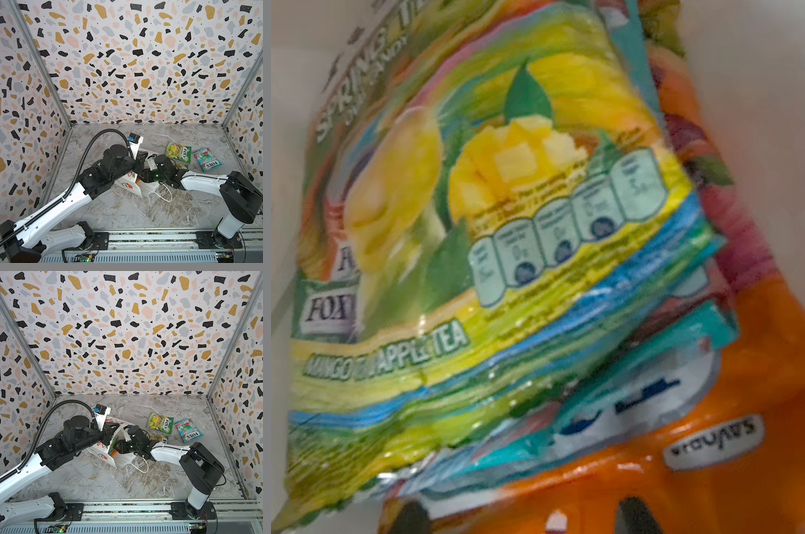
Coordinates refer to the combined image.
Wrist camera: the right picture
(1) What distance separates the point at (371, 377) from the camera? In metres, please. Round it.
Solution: 0.13 metres.
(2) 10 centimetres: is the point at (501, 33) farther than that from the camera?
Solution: Yes.
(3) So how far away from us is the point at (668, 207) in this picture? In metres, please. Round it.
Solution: 0.11 metres.
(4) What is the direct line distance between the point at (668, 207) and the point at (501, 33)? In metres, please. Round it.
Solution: 0.06 metres.
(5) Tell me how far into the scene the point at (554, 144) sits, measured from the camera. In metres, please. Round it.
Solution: 0.12 metres.
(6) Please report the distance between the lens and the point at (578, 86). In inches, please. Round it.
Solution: 5 inches.
